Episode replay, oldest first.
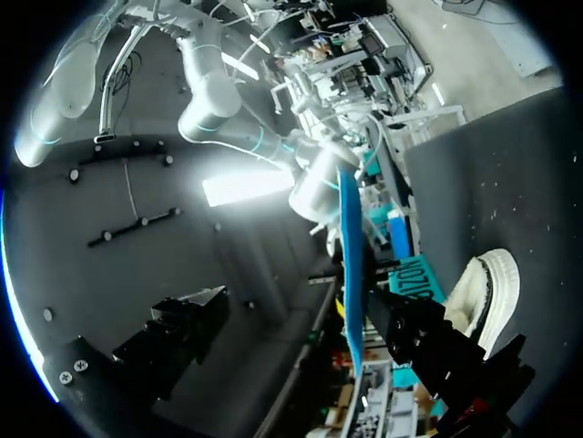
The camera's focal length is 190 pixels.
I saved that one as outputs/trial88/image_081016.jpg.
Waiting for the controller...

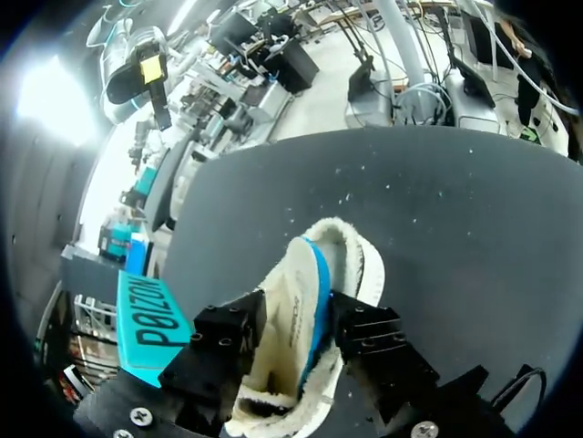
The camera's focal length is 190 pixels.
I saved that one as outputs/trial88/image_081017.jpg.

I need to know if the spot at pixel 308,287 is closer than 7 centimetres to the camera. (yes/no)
no

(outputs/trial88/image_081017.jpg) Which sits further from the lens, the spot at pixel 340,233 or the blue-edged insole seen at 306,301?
It would be the spot at pixel 340,233.

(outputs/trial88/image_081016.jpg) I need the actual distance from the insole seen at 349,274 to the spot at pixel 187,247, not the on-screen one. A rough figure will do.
They're about 279 centimetres apart.

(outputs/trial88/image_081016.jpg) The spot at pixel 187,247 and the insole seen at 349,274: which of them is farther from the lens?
The spot at pixel 187,247, it's more distant.

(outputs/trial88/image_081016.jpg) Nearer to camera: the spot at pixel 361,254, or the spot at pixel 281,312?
Looks like the spot at pixel 361,254.

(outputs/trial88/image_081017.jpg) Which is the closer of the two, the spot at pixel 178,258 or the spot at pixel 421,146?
The spot at pixel 421,146 is closest.

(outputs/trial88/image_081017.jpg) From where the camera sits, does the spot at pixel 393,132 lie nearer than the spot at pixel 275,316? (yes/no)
no

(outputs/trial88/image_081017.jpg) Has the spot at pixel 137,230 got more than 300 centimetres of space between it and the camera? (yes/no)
no

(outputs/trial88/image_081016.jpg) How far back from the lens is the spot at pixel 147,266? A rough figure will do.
The camera is 181 centimetres from the spot at pixel 147,266.

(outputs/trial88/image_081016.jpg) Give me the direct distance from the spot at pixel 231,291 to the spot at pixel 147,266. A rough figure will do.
About 154 centimetres apart.

